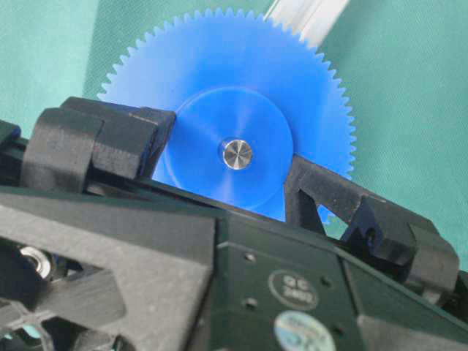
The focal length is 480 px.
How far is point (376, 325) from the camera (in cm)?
9.1
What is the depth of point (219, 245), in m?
0.096
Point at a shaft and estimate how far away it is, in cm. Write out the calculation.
Location: (238, 153)
Opposite edges: (237, 140), (237, 170)
Size in pixels = 170 - 140 = 30 px
Actual size ~ 1.1 cm
Depth = focal length * actual size / size in pixels = 480 * 1.1 / 30 = 17.6 cm
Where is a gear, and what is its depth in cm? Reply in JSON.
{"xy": [220, 72], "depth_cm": 17.3}
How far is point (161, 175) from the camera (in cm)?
17.7
